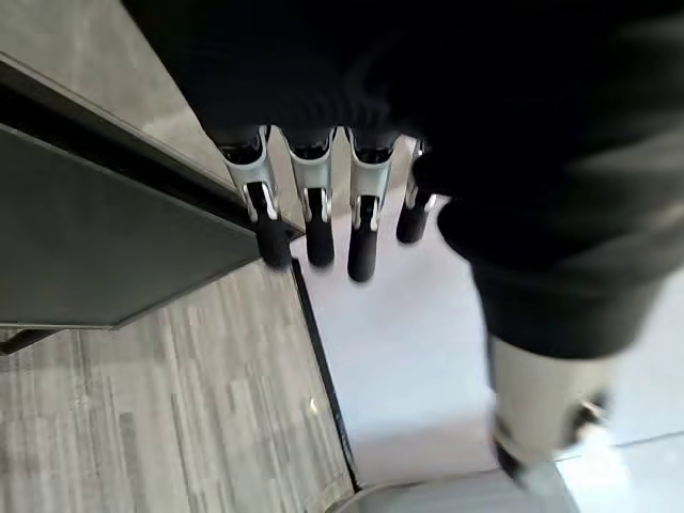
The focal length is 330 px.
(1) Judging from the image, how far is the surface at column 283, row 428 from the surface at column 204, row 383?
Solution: approximately 32 cm
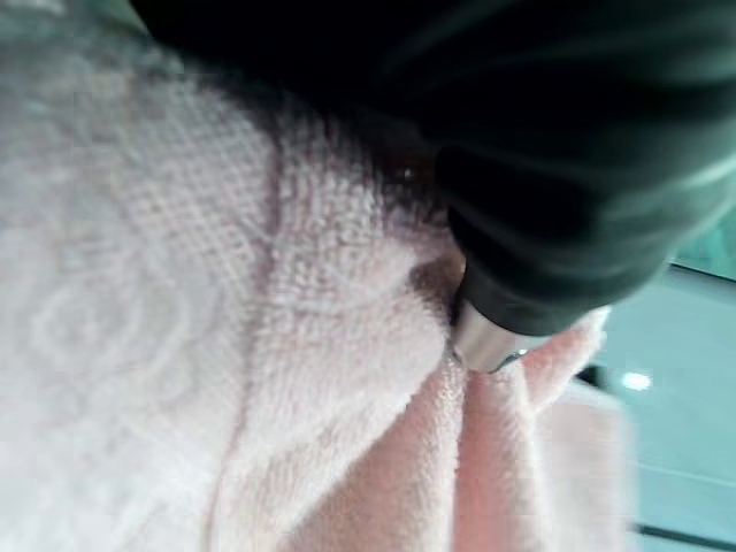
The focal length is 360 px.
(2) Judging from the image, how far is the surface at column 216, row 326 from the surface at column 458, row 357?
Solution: approximately 6 cm
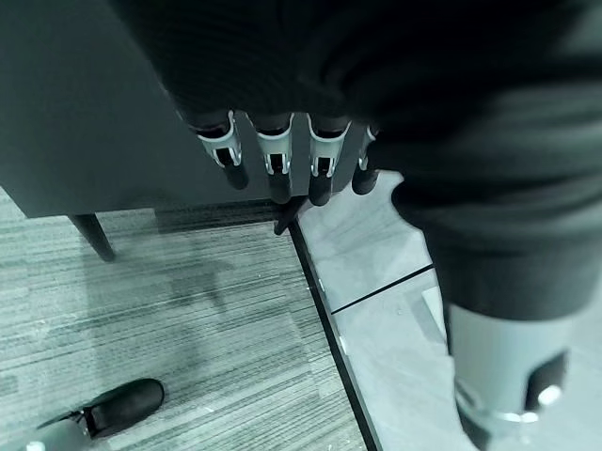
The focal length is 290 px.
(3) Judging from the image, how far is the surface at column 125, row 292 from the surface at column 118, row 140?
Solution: approximately 40 cm
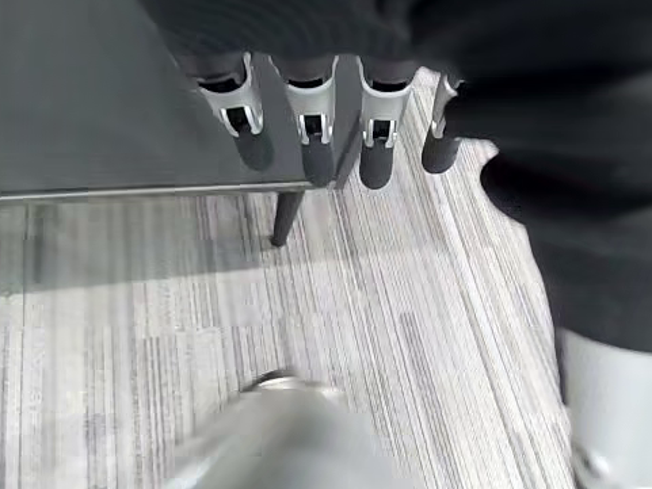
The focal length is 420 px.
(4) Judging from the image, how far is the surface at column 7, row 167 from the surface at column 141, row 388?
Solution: approximately 32 cm
